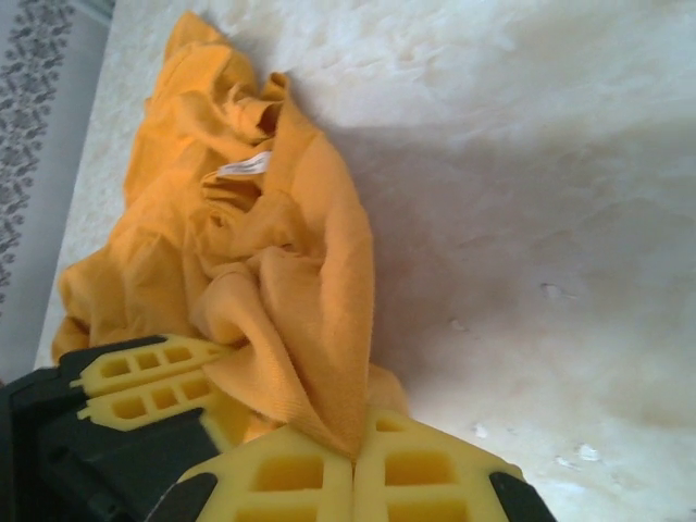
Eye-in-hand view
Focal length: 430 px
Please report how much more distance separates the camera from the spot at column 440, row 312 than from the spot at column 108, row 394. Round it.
3 in
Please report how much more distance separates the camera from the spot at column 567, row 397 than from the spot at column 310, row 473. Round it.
5 in
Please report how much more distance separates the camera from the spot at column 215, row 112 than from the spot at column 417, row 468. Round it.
12 in
